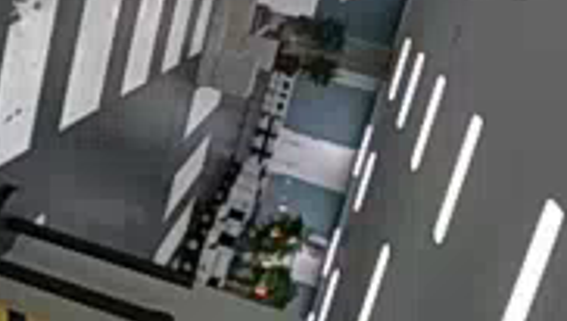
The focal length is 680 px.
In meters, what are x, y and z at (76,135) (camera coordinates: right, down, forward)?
(-1.124, -0.131, 3.568)

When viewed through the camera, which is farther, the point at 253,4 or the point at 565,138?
the point at 253,4

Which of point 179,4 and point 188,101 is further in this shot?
point 188,101

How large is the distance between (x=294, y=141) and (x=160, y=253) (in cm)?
832.1

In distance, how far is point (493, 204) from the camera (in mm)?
5455

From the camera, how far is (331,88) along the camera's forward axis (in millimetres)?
15508

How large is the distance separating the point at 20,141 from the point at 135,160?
2346mm

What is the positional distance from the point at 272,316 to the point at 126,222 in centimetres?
259.5

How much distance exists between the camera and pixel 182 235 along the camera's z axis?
9.22 m

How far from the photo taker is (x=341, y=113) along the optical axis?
15.60 metres

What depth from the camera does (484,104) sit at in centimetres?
650.3

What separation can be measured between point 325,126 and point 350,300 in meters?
5.64

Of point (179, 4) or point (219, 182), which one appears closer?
point (179, 4)

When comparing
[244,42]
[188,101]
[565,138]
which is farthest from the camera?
[244,42]

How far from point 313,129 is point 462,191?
9427mm

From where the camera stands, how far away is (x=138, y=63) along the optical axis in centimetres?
435.8

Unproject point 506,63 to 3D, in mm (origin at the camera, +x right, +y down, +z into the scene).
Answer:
(1917, -863, 6157)

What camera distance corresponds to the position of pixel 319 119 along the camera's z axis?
51.473ft

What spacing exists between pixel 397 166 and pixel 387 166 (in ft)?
2.73

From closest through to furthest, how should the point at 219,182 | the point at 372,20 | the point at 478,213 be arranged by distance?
the point at 478,213, the point at 219,182, the point at 372,20

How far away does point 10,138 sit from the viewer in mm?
2724

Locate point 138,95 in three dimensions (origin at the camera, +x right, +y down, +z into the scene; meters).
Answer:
(-1.013, -0.454, 4.618)

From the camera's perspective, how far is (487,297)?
197.81 inches
